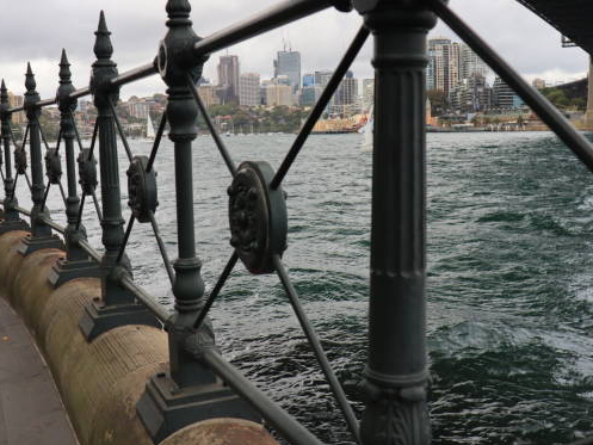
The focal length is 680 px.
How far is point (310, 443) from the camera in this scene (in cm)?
180

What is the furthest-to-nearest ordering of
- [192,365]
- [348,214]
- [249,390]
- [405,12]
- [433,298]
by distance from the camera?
[348,214]
[433,298]
[192,365]
[249,390]
[405,12]

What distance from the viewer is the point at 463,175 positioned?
3787cm

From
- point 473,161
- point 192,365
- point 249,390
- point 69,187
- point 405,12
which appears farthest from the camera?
point 473,161

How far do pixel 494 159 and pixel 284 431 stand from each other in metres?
50.4

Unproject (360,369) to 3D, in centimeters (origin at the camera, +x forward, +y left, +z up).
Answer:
(941, -89, -203)

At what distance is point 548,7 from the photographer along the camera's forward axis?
39.8m

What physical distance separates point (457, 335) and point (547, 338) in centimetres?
141

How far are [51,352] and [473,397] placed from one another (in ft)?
20.5

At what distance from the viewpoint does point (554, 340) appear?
1079 cm

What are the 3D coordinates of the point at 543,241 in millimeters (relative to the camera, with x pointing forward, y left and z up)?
(18747, -6803, -525)

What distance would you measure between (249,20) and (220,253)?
1675cm

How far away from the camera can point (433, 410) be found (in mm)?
8378

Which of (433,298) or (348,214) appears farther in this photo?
(348,214)

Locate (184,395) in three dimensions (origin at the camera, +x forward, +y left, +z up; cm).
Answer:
(250, 41, -64)

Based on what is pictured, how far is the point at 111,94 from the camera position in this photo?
367 cm

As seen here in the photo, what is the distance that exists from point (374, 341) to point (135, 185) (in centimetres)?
215

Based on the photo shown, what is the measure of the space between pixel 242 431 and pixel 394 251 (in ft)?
4.41

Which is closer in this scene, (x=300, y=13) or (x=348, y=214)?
(x=300, y=13)

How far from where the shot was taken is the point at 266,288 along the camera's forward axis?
14.6m

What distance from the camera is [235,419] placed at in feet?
8.27

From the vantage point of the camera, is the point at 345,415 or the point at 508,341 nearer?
the point at 345,415

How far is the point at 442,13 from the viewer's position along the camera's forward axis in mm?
1206
